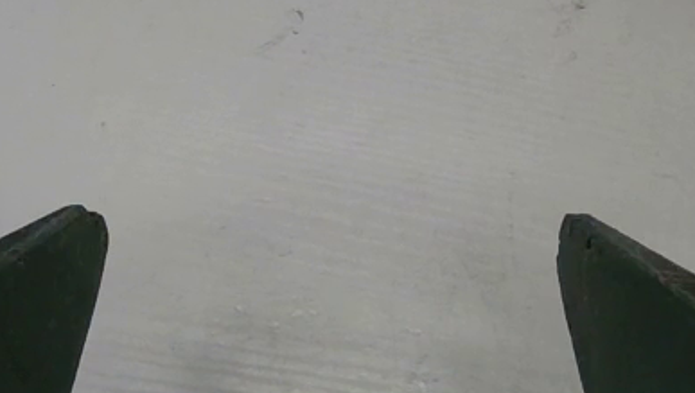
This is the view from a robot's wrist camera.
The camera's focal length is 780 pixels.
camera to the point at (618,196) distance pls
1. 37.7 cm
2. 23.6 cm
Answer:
2
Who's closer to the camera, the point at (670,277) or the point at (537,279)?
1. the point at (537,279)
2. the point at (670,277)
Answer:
2
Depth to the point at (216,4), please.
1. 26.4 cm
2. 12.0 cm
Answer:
1
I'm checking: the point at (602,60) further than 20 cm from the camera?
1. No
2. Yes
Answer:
2
